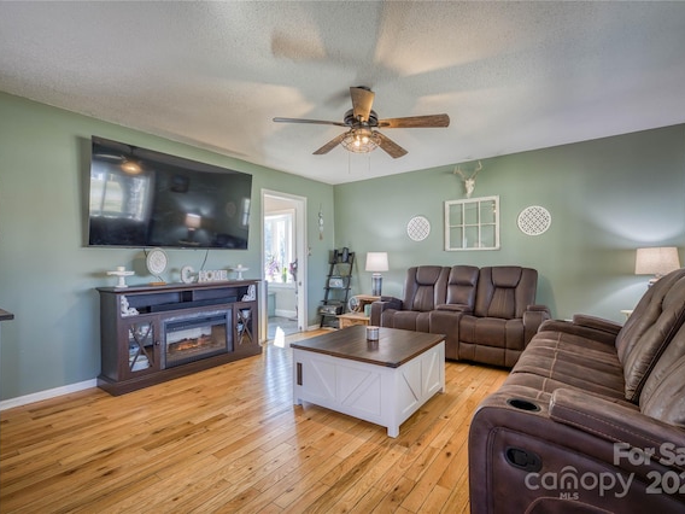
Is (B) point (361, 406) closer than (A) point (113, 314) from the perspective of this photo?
Yes

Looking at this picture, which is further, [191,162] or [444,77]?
[191,162]

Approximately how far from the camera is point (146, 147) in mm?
3544

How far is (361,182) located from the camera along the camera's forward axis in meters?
5.67

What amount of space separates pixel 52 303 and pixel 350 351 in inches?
104

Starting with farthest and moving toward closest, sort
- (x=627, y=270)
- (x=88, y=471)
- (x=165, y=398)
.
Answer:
(x=627, y=270) > (x=165, y=398) > (x=88, y=471)

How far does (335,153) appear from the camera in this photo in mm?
4196

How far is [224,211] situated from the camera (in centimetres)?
401

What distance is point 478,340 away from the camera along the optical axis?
11.5ft

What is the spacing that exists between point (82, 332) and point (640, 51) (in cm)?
486

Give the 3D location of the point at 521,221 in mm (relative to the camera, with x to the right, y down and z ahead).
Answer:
(2299, -456, 4190)

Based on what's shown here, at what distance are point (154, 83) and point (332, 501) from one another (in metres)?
3.01

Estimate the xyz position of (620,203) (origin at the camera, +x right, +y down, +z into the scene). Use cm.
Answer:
(307, -59, 358)

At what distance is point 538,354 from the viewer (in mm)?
2142

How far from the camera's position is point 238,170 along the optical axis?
4.40m

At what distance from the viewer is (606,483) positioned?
0.97 m

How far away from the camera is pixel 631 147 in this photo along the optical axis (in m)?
3.52

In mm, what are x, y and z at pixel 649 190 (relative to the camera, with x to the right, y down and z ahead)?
(3261, -711, 3430)

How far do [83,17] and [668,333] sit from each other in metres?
3.41

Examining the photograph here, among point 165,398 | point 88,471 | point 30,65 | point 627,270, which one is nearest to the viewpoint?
point 88,471

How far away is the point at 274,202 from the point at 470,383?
198 inches

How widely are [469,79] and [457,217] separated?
2.47 m

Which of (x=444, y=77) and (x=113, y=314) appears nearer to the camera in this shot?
(x=444, y=77)
